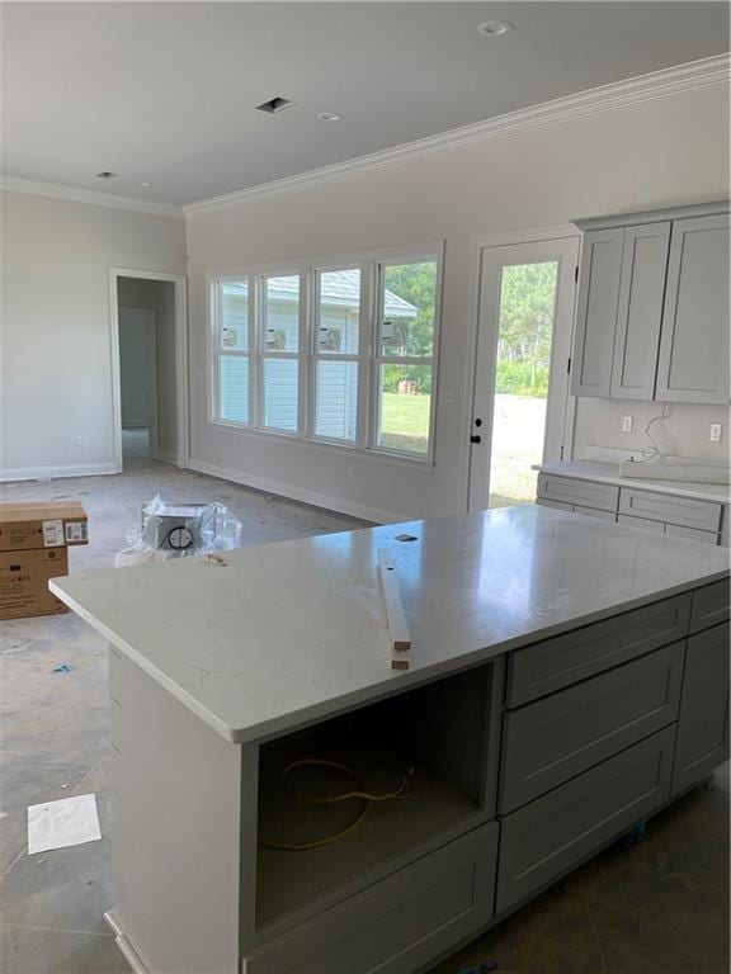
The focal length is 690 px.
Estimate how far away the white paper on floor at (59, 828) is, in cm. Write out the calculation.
Endpoints: (26, 831), (99, 816)
Physical size ≈ 24.0 cm
Size in the image = √((99 − 26)² + (831 − 816)²) = 75 px
Depth = focal length × physical size ÷ size in the image = 690 × 24.0 ÷ 75 = 220.8 cm
